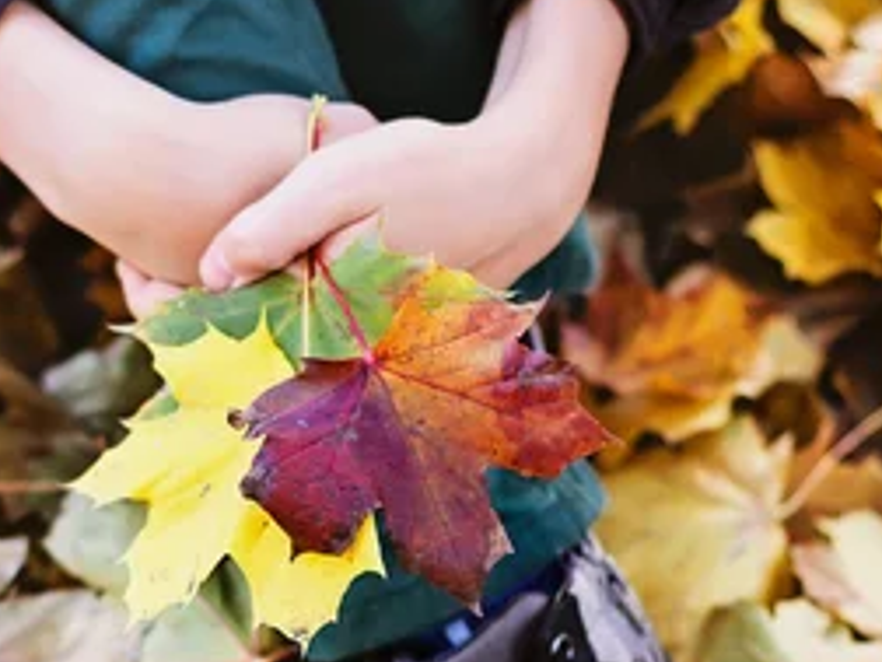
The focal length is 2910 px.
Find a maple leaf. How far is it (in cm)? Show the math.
Pixel: (418, 436)
Opposite edges: (253, 499), (572, 373)
Size in the image = √((572 − 253)² + (499 − 373)²) = 343 px
Actual size ≈ 8.9 cm
Depth = focal length × actual size ÷ size in the image = 2910 × 8.9 ÷ 343 = 75.5 cm
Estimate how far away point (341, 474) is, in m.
0.749
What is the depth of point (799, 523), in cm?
101.4
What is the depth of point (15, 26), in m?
0.851
